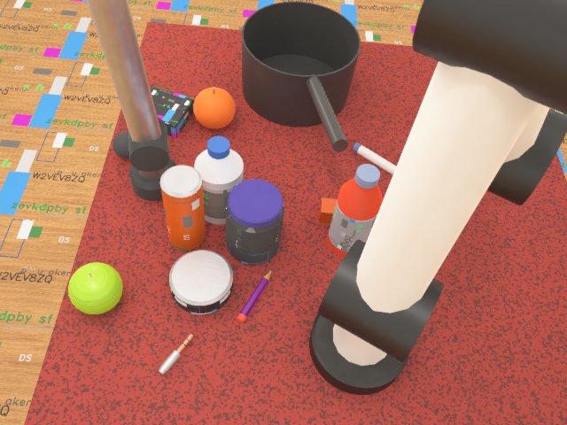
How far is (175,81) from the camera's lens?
1.00m

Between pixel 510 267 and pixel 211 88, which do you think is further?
pixel 211 88

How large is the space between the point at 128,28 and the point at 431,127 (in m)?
0.38

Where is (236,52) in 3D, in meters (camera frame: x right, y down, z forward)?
(-0.090, -0.308, 1.058)

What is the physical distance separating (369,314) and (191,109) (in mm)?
527

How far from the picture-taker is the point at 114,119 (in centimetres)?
191.9

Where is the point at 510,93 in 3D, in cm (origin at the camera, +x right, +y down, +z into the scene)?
(14.3, -7.5, 34.7)

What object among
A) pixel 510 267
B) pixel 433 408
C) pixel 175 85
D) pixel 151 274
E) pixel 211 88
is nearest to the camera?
pixel 433 408

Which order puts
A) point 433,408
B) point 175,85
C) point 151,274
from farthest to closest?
point 175,85 → point 151,274 → point 433,408

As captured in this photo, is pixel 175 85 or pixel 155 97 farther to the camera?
pixel 175 85

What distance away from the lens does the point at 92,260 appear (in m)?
0.77

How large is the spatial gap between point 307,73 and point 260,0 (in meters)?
1.53

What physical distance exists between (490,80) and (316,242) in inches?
19.61

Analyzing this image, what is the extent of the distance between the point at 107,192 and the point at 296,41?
45.9 centimetres

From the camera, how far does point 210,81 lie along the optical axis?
1005mm

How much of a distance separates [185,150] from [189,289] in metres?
0.28

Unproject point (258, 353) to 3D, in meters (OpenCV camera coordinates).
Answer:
(-0.033, 0.183, 0.711)

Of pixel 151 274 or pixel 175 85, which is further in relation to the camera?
pixel 175 85

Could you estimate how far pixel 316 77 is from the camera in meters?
0.86

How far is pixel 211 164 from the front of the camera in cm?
73.8

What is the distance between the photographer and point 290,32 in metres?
1.02

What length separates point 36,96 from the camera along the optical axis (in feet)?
6.41

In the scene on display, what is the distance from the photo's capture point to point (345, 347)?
2.171 feet
